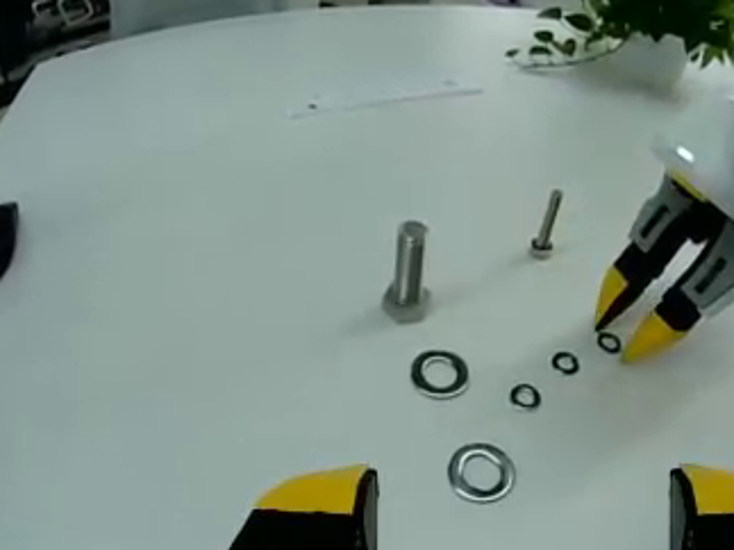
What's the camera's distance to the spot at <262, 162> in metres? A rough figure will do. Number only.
0.47
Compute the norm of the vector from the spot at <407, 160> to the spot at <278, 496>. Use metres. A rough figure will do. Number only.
0.42
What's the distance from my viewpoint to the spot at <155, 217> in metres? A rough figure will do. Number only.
0.40
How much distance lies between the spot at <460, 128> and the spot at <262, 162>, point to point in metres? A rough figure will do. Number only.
0.24
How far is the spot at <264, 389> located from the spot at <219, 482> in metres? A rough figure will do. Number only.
0.07
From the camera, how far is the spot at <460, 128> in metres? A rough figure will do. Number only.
0.55
